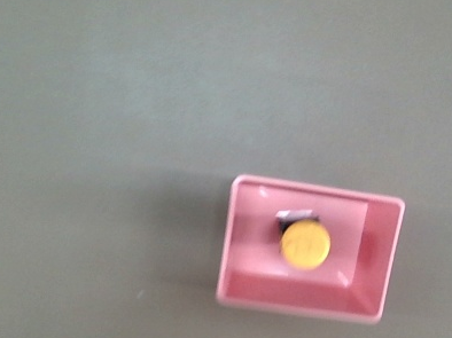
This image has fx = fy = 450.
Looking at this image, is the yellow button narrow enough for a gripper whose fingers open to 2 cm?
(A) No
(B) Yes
(A) No
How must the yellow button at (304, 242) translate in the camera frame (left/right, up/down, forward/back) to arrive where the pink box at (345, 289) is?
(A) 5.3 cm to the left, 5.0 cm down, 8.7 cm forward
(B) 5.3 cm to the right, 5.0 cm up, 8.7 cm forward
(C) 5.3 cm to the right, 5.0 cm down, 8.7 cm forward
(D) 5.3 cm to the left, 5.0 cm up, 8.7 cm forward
(C) 5.3 cm to the right, 5.0 cm down, 8.7 cm forward
